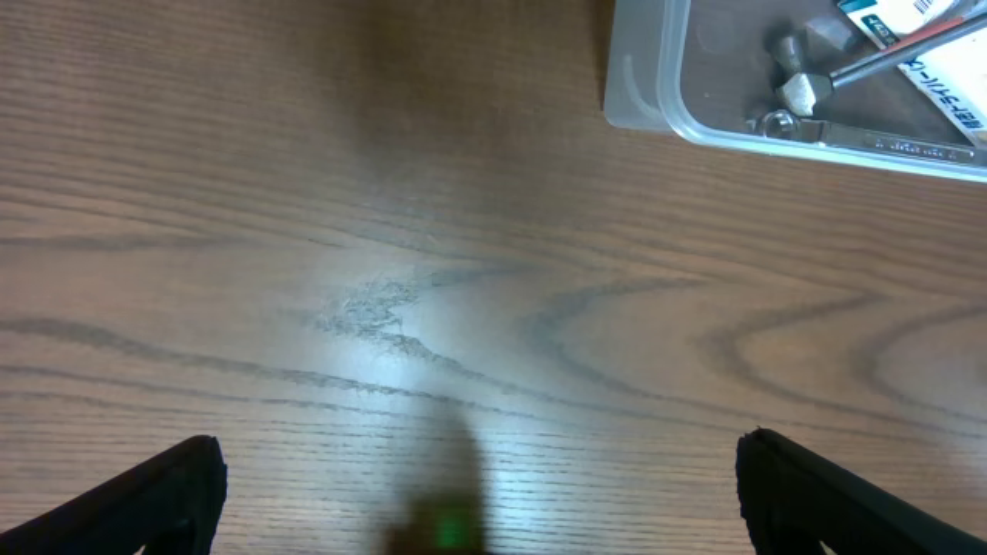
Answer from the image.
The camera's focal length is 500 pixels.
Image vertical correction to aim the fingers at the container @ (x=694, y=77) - Up.
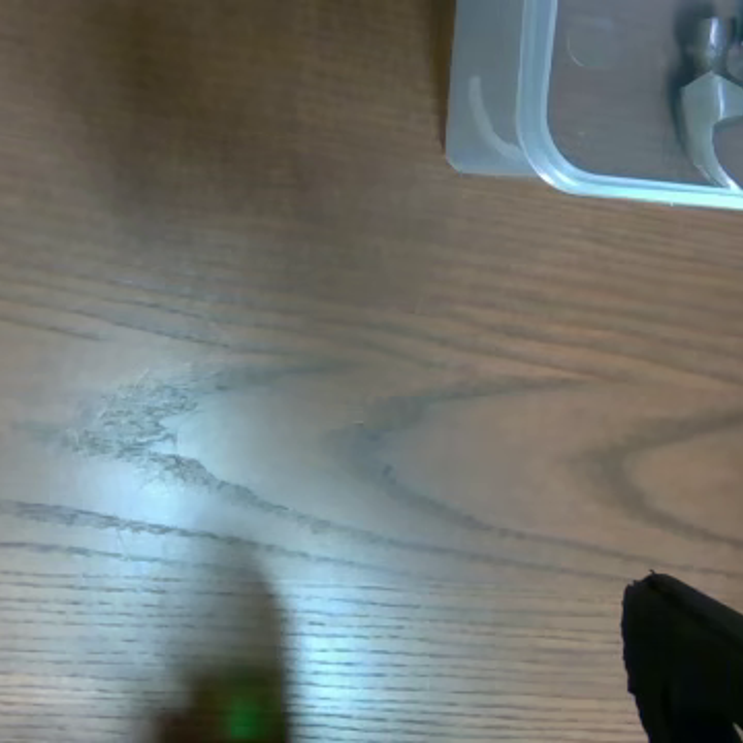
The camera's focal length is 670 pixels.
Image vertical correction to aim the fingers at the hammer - Up.
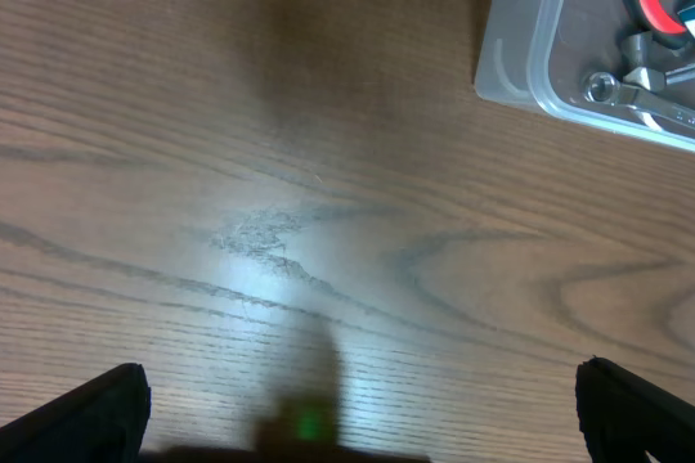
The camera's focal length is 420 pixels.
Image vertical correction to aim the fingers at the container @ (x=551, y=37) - Up.
